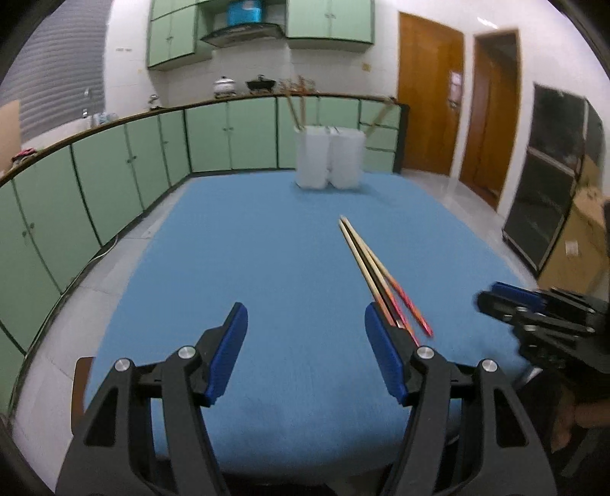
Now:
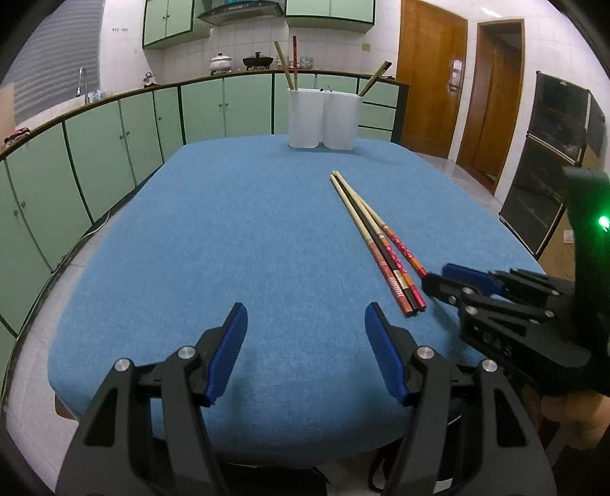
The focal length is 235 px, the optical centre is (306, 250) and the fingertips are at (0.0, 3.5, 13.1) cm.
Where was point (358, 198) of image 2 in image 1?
[365, 247]
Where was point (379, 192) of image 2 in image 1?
[385, 238]
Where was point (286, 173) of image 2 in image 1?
[295, 215]
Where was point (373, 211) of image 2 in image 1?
[378, 260]
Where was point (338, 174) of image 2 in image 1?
[346, 221]
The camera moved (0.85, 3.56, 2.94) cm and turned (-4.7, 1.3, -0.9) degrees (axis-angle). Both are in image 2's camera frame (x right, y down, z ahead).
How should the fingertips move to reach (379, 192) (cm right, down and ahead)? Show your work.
Same point in image 1: (385, 238)
Lens distortion: too large to triangulate
Depth ~ 31.1 cm
Right of the camera ~ 10.3 cm
Down from the camera ~ -8.1 cm
Offset = (right, down, depth) - fingertips = (10.3, -8.1, 31.1) - (0.0, 3.5, 13.1) = (10.3, -11.6, 18.0) cm
Is that point where the fingertips would close? no
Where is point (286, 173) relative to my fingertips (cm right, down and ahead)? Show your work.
Same point in image 1: (295, 215)
Lens distortion: too large to triangulate
Depth ~ 34.5 cm
Right of the camera ~ -3.0 cm
Down from the camera ~ -11.8 cm
Offset = (right, down, depth) - fingertips = (-3.0, -11.8, 34.5) - (0.0, 3.5, 13.1) = (-3.0, -15.3, 21.4) cm
Is that point where the fingertips would close? no
